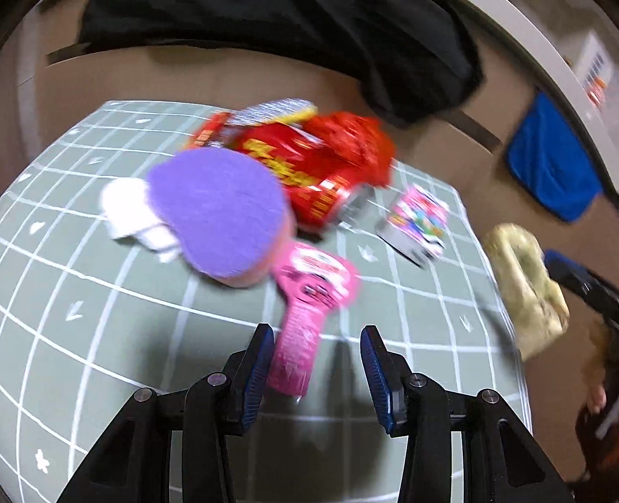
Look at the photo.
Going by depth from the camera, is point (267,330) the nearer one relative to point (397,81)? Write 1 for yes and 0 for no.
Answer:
1
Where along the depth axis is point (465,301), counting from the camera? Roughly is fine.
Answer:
8 in
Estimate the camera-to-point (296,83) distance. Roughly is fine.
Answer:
11 in
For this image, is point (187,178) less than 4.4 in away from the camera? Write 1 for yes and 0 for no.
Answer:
0
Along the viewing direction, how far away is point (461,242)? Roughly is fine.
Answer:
11 in
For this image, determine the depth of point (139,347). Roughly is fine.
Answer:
4 in
